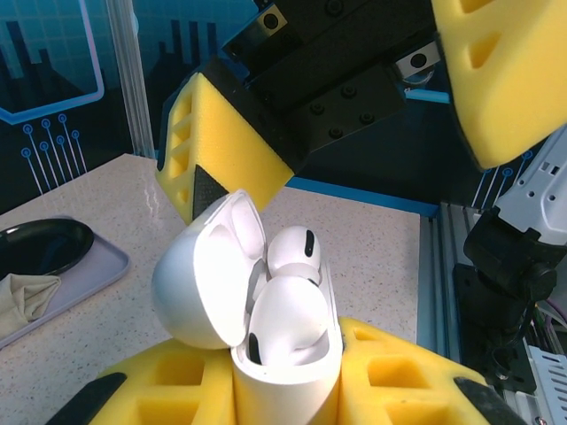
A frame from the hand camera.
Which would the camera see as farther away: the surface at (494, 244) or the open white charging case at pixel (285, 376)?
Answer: the surface at (494, 244)
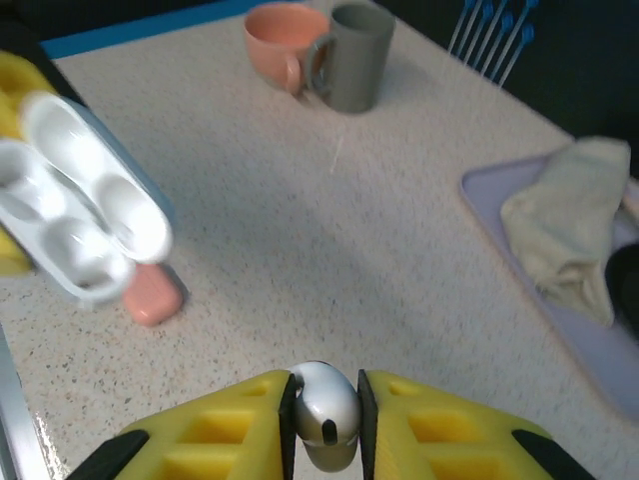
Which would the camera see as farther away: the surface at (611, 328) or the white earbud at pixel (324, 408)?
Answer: the surface at (611, 328)
